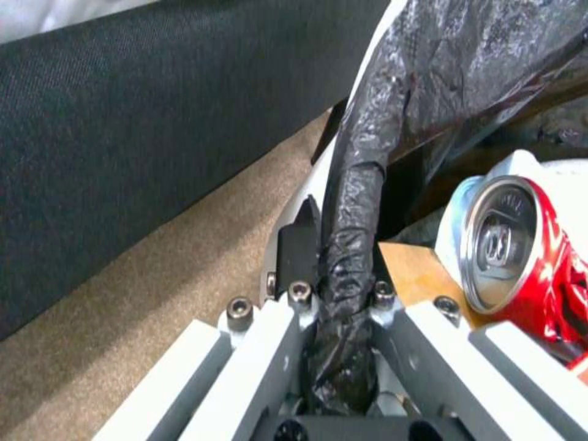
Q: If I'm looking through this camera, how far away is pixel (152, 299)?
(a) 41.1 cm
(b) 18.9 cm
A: (a)
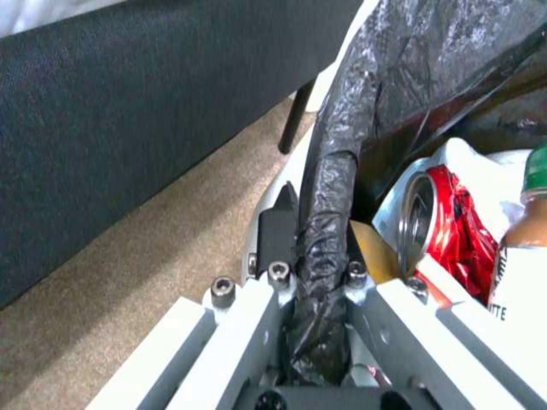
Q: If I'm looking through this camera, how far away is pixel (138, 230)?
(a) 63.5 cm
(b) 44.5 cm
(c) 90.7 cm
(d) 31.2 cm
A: (b)
